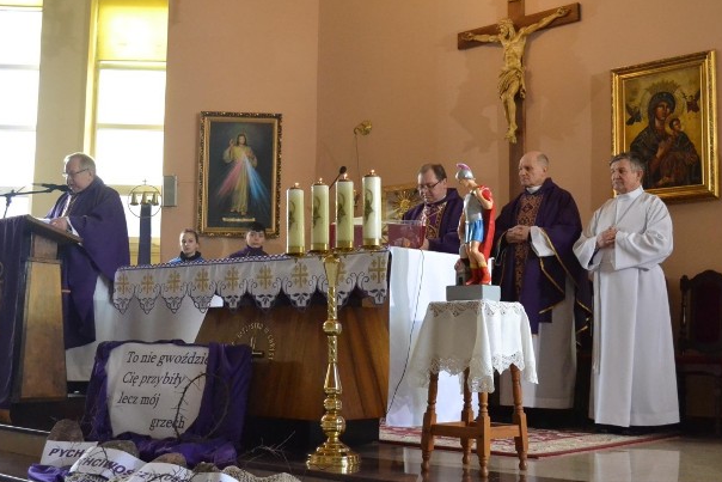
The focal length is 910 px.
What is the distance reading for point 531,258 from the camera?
660 cm

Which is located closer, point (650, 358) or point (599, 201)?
point (650, 358)

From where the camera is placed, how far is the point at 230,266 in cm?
546

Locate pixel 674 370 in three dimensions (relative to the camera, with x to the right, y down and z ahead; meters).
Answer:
(2.14, 0.88, 6.20)

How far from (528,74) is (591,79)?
2.10 feet

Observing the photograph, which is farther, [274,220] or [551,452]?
[274,220]

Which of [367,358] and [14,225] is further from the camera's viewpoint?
[14,225]

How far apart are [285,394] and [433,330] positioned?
1.19 meters

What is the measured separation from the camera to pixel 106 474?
173 inches

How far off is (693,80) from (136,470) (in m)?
5.27

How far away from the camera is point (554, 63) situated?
815 cm

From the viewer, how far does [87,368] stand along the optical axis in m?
6.69

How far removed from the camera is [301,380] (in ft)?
16.5

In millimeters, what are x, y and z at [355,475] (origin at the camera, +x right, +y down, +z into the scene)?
(-24, 1035, 4002)

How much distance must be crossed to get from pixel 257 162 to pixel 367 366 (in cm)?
497

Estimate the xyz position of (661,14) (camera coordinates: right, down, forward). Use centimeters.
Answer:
(245, -184, 750)

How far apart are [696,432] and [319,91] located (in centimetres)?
543

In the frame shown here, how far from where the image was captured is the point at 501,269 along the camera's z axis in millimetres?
6774

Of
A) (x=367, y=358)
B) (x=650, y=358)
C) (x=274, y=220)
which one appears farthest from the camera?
(x=274, y=220)

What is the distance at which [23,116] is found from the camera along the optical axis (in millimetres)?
12404

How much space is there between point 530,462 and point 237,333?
1993mm

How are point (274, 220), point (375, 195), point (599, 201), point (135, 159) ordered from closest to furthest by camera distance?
point (375, 195)
point (599, 201)
point (274, 220)
point (135, 159)

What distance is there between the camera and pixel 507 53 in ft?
27.2
